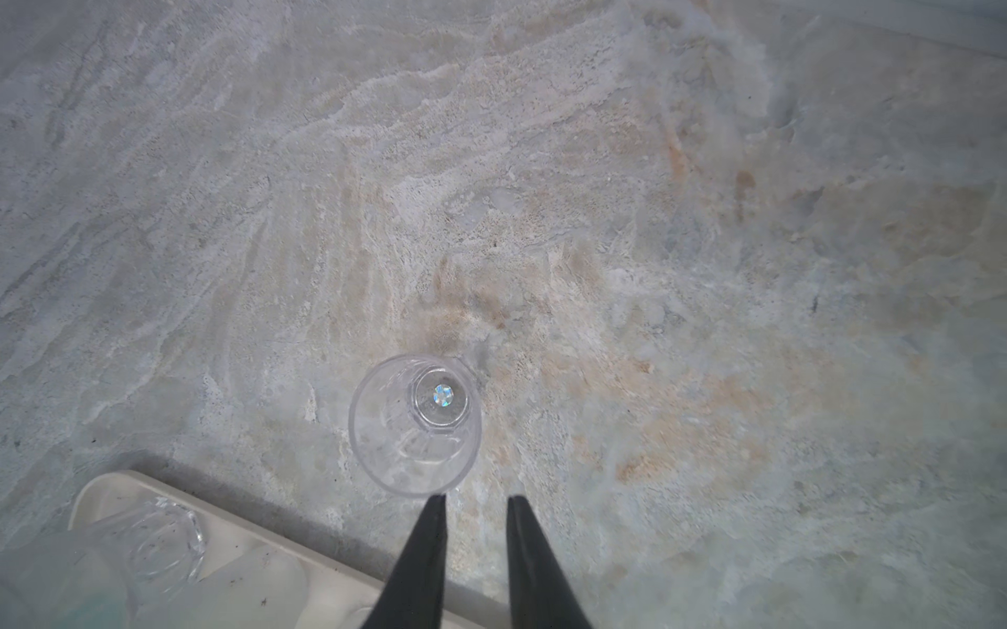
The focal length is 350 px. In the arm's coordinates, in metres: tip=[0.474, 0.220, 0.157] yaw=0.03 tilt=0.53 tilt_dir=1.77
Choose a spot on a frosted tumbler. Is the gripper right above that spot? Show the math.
Frosted tumbler: pixel (85, 575)
Spot straight below the gripper: (494, 407)
Error right in the picture ≈ -0.211 m
Error up in the picture ≈ -0.073 m
Picture right, in the arm's axes = (cos(yaw), sin(yaw)) = (cos(0.03), sin(0.03)) = (1.000, 0.030)
Picture up, in the arm's axes = (-sin(yaw), cos(yaw)) = (-0.030, 1.000)
Move = error right * picture right + error up * picture up = -0.211 * (1.000, 0.030) + (-0.073) * (-0.030, 1.000) = (-0.209, -0.079) m
Target = tip + move = (0.474, 0.220) + (-0.209, -0.079) = (0.265, 0.141) m
Distance to move = sqrt((-0.209)^2 + (-0.079)^2) = 0.223 m
Lined up (within 0.02 m)? 0.223 >= 0.02, so no
